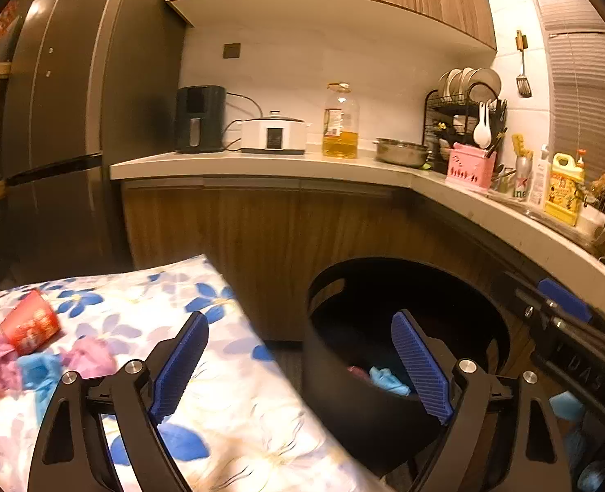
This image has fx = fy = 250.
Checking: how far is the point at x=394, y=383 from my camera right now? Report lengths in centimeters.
Looks like 36.3 centimeters.
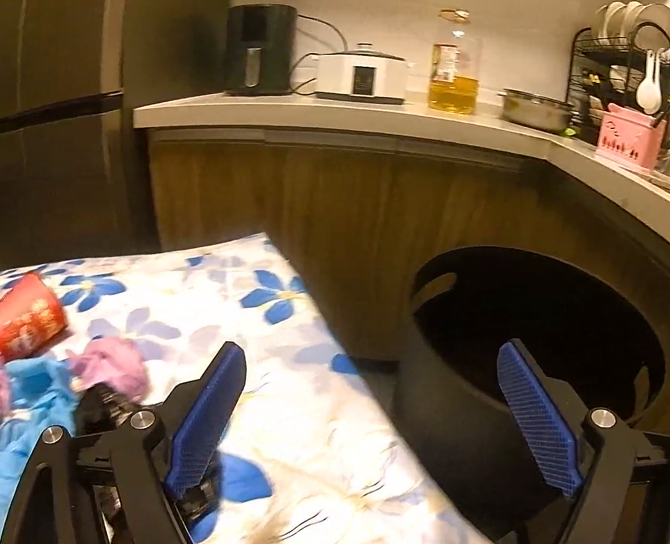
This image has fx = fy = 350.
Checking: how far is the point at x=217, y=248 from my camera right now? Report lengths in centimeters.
Looks like 49.8 centimeters.
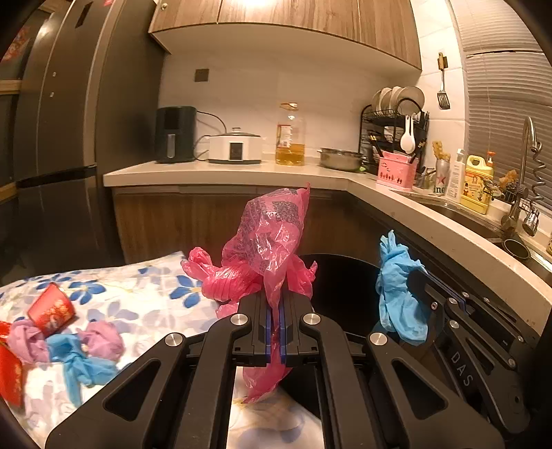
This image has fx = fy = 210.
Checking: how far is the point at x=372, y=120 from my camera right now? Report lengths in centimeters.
Looks like 113.6 centimeters.
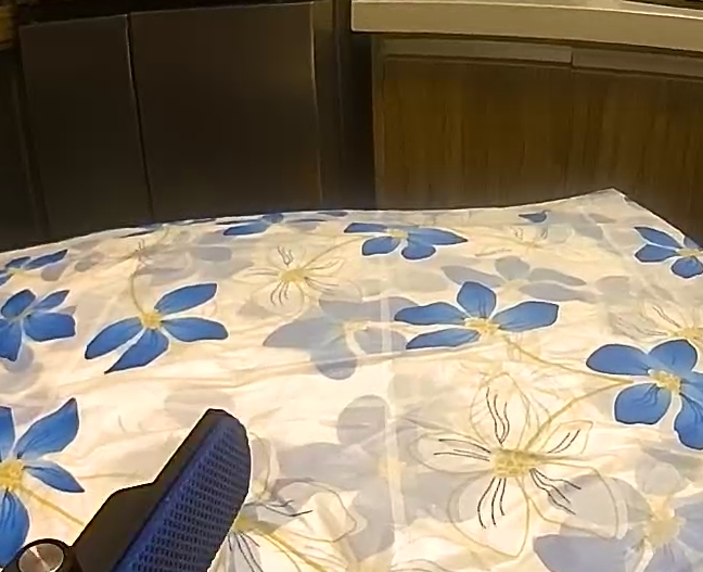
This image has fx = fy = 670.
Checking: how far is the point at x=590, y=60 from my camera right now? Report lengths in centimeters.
Looks like 88.2 centimeters.
